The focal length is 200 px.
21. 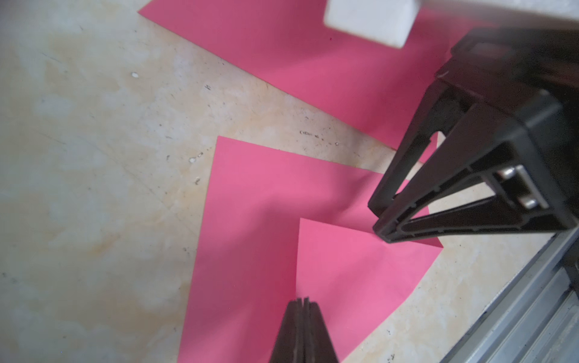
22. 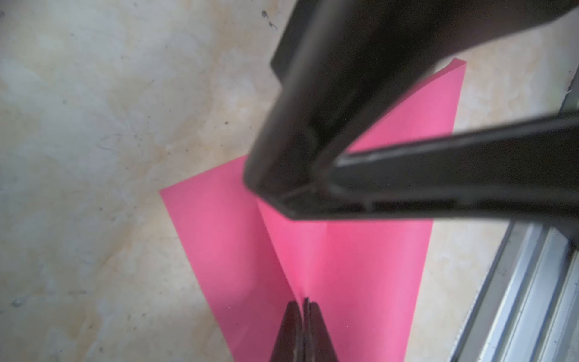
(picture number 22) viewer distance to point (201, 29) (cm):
10.3
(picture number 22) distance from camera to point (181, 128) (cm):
9.8
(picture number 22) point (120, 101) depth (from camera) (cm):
9.2
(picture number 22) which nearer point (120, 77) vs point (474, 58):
point (120, 77)
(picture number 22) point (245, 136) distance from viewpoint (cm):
10.4
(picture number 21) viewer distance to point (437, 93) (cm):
10.3
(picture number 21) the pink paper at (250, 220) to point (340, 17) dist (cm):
11.5
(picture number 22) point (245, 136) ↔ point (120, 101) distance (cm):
5.7
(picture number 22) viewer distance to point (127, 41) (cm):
9.5
